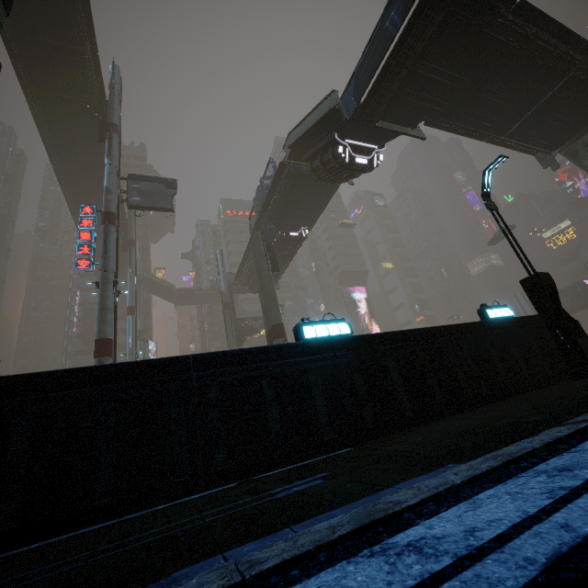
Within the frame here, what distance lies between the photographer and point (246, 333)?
122ft

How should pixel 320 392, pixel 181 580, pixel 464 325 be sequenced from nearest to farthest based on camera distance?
1. pixel 181 580
2. pixel 320 392
3. pixel 464 325

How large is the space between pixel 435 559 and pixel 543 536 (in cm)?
42

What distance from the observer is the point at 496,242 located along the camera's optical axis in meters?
47.6

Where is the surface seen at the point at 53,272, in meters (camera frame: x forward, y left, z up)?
(79.56, 65.02, 5.84)

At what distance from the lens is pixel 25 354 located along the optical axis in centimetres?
6919

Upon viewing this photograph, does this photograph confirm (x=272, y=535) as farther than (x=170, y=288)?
No

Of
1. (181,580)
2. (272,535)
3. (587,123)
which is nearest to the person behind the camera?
(181,580)

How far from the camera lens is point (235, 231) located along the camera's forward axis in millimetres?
70938

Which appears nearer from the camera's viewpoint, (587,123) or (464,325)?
(464,325)

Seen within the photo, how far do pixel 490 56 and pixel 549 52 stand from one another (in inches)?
130

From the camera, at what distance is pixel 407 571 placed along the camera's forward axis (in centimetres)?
110

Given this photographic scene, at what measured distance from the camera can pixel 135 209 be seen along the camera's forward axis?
74.3ft

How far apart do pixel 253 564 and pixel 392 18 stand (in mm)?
16568

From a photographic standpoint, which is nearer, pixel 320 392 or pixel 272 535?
pixel 272 535

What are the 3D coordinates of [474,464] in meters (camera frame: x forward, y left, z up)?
(2.19, -1.34, -1.27)

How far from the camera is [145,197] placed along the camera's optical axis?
23078mm

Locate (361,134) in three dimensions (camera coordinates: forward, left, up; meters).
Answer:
(17.53, -4.03, 9.51)

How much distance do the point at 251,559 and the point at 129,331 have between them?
34.7 metres

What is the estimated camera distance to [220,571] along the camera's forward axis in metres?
1.42

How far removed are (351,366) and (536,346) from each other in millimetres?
6127

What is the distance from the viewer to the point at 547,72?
1529cm

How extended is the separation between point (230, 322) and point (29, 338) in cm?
6643
